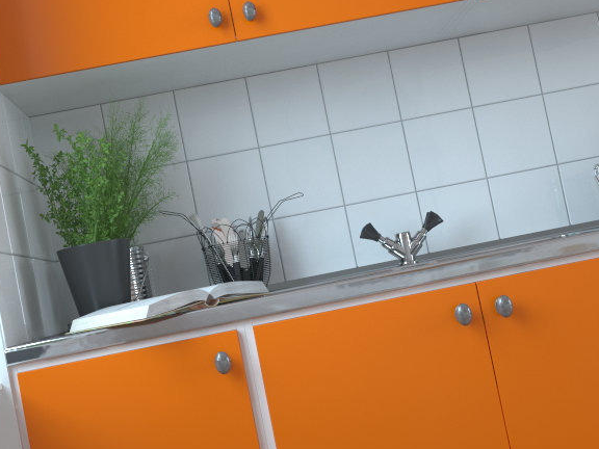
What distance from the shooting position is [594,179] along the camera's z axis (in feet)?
7.91

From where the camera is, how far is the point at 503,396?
1674 mm

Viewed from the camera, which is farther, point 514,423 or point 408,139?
point 408,139

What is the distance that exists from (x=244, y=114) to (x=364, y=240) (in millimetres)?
442

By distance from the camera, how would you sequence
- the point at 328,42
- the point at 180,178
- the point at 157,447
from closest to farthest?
the point at 157,447 → the point at 328,42 → the point at 180,178

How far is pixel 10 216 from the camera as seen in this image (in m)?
1.85

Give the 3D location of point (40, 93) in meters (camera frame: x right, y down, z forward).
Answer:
(-0.59, -0.30, 2.09)

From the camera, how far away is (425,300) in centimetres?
167

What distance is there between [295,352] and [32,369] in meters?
0.47

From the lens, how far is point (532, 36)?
2.43 meters

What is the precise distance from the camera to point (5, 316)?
64.8 inches

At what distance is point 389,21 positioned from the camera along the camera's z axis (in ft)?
6.89

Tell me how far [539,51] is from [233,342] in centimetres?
126

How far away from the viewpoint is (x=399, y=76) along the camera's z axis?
239cm

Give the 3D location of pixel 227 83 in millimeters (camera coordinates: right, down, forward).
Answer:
(-185, -360, 2350)

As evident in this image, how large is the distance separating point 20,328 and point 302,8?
0.90 m

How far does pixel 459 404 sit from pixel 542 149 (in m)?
0.96

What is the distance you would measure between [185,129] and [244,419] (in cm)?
93

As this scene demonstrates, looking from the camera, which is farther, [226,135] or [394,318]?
[226,135]

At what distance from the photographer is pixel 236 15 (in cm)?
200

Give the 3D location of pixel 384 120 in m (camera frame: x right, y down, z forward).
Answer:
(0.22, -0.27, 2.38)

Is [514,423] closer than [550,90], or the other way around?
[514,423]

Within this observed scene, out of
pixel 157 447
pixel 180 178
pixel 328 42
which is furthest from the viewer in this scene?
pixel 180 178
